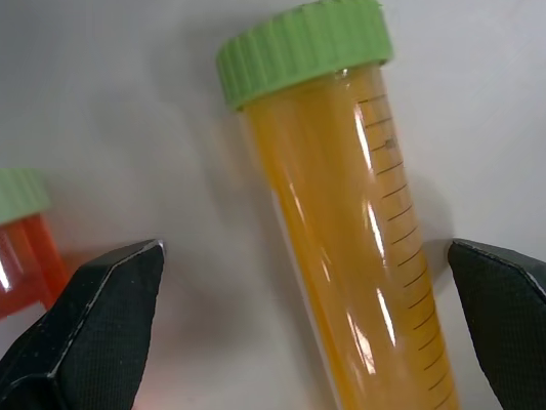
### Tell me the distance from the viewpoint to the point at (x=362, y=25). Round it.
~3 inches

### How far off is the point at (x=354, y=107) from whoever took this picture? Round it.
~3 inches

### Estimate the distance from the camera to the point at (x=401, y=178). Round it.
~3 inches

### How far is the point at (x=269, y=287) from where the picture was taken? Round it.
~4 inches

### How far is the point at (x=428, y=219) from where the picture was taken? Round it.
~4 inches

